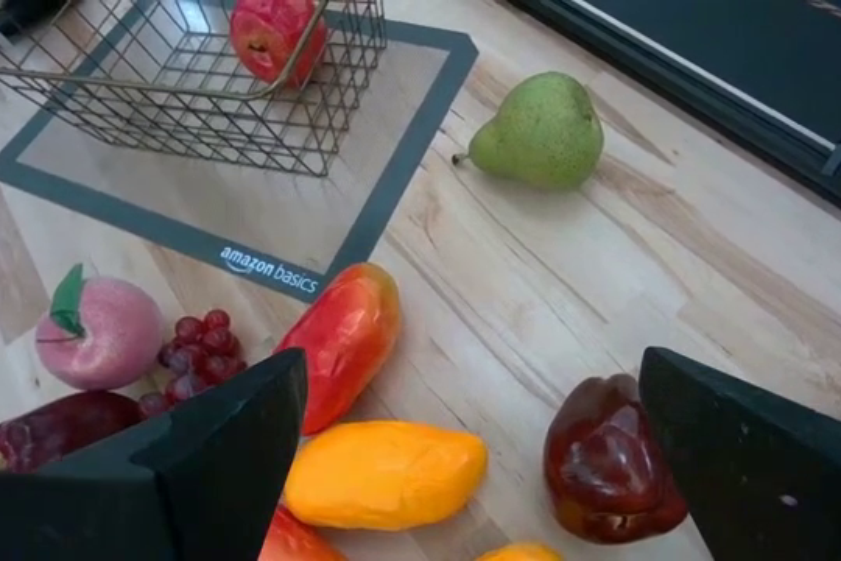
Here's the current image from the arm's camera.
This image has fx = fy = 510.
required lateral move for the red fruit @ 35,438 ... left
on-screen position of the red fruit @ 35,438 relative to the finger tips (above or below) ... below
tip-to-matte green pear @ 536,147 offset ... right by 6cm, up by 2cm, forward by 26cm
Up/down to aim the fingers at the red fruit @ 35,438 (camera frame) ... down
